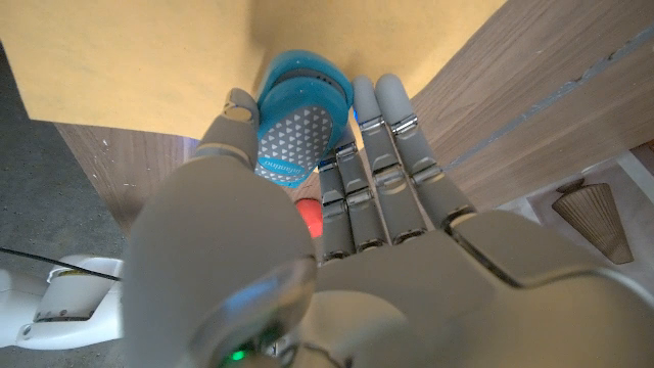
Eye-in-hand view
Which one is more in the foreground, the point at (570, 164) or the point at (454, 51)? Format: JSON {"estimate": "point at (454, 51)"}
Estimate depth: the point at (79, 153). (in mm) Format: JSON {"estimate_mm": 255}
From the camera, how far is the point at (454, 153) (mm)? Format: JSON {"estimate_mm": 326}
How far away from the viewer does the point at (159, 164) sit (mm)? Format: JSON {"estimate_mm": 279}
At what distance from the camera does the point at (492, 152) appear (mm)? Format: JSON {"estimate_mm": 334}
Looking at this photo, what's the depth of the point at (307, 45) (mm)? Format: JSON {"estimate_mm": 177}
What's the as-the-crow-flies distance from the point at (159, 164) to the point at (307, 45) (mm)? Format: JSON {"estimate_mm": 226}
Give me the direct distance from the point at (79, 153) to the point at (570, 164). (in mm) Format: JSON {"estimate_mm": 704}
